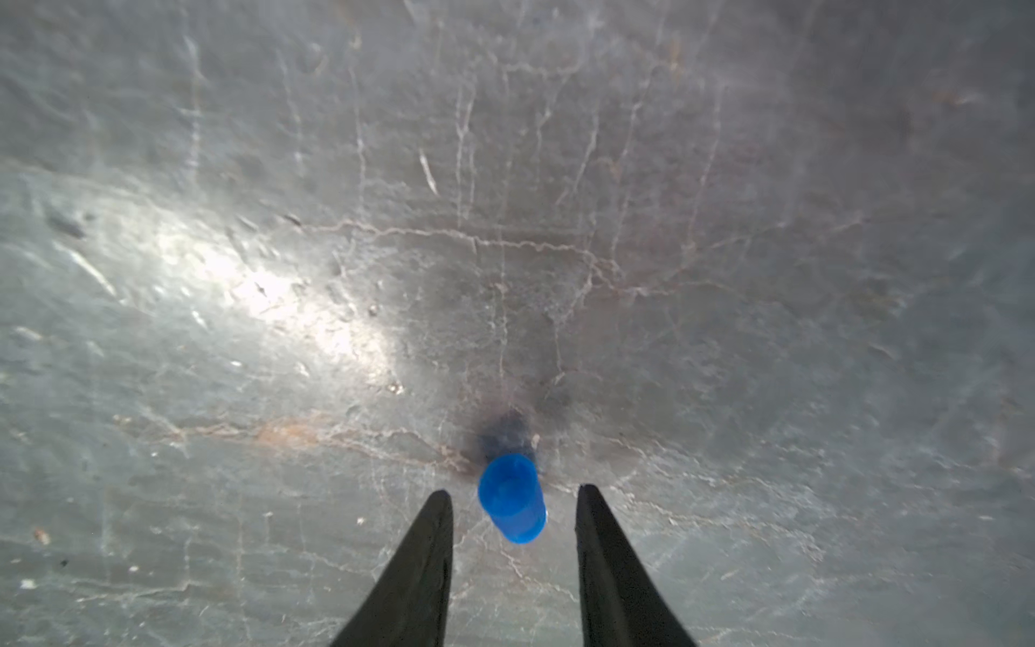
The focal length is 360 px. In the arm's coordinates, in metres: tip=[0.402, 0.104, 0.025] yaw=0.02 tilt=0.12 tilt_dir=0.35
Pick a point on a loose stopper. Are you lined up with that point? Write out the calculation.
Loose stopper: pixel (512, 507)
Where the gripper would land: (511, 518)
Gap right in the picture ≈ 0.001 m
Gap up in the picture ≈ 0.003 m
Picture right, in the arm's axes = (cos(yaw), sin(yaw)) = (cos(0.02), sin(0.02)) = (1.000, 0.020)
Picture up, in the arm's axes = (-sin(yaw), cos(yaw)) = (-0.020, 1.000)
Move = gap right * picture right + gap up * picture up = 0.001 * (1.000, 0.020) + 0.003 * (-0.020, 1.000) = (0.001, 0.003) m
New position = tip + move = (0.402, 0.104) + (0.001, 0.003) = (0.403, 0.107) m
Distance to move = sqrt(0.001^2 + 0.003^2) = 0.003 m
Lined up (within 0.02 m)? 0.003 < 0.02, so yes
